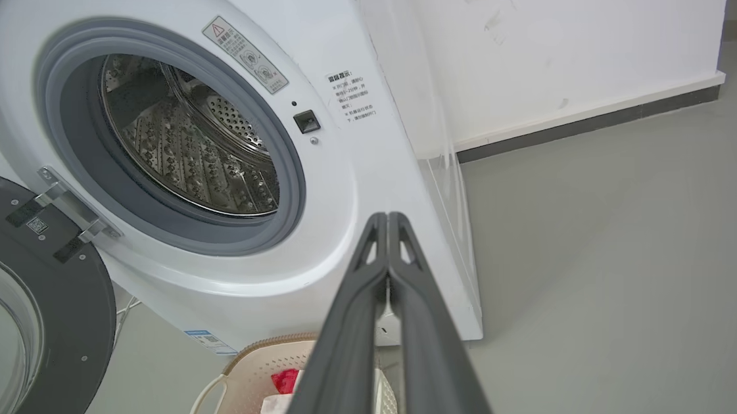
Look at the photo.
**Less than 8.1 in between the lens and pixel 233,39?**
No

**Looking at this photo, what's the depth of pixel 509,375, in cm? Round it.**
The camera is 52 cm from pixel 509,375.

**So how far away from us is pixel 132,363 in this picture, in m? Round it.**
Close to 0.94 m.

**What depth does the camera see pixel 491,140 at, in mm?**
It's 940 mm away.

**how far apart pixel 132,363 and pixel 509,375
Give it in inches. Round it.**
Looks like 40 in.

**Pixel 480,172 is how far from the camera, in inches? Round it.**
The camera is 38 in from pixel 480,172.

